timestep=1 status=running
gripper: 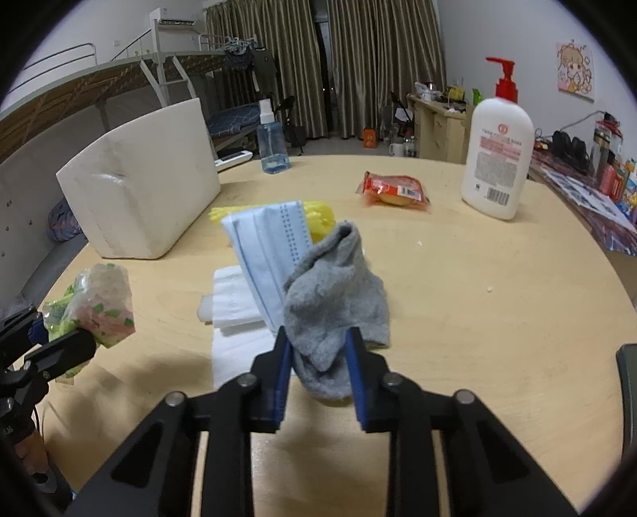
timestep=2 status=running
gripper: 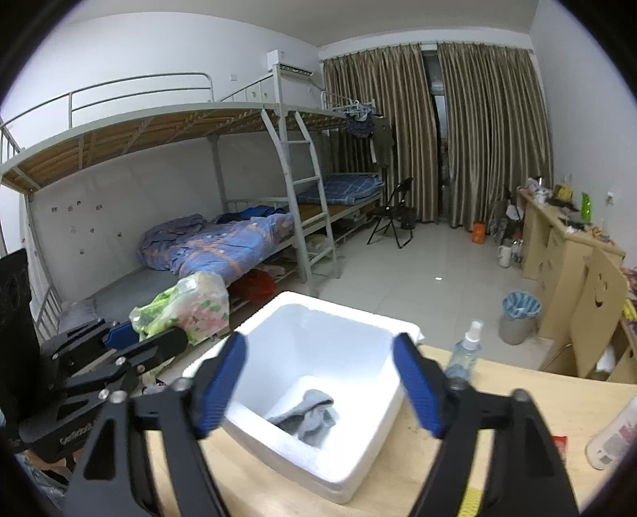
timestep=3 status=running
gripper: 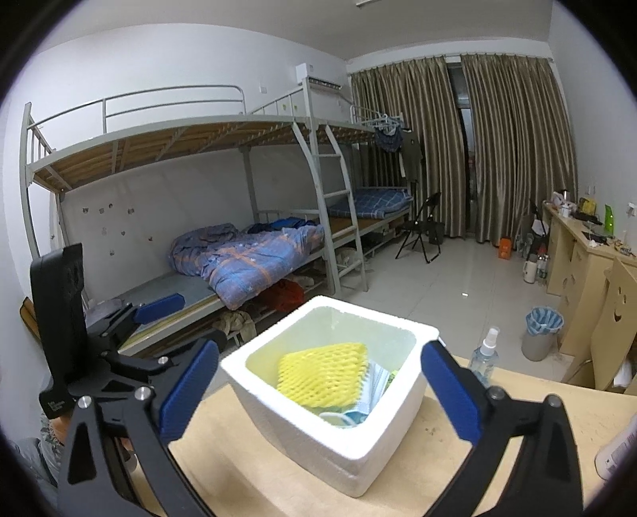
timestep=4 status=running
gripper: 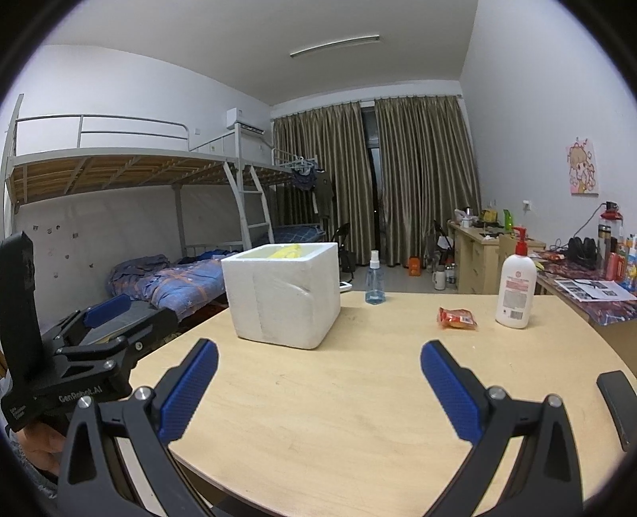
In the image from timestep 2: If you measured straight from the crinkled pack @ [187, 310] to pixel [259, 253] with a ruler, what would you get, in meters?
It comes to 1.314 metres.

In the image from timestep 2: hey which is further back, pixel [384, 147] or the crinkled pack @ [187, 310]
Pixel [384, 147].

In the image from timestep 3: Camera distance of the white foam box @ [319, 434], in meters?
It's 0.148 metres away.

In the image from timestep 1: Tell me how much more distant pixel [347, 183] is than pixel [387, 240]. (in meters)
Pixel [347, 183] is 0.098 metres farther back.

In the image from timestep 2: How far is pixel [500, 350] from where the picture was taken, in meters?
1.146 metres or so.

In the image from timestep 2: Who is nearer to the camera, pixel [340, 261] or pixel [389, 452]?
The closer one is pixel [389, 452].

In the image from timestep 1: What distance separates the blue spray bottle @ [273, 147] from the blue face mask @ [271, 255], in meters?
Somewhere around 0.295 metres.

